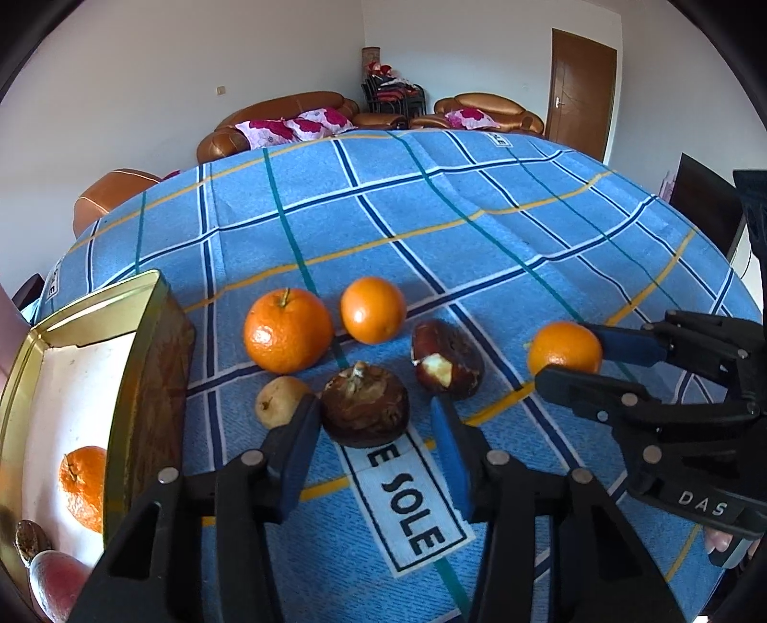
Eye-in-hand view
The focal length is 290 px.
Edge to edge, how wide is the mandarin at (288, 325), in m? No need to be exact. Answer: 0.05 m
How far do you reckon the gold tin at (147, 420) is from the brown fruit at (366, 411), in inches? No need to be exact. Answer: 4 in
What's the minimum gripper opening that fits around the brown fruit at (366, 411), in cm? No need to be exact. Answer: 3 cm
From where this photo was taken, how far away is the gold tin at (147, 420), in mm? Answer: 99 mm
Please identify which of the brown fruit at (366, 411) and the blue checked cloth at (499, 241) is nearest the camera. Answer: The brown fruit
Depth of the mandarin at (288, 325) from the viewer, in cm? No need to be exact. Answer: 13 cm
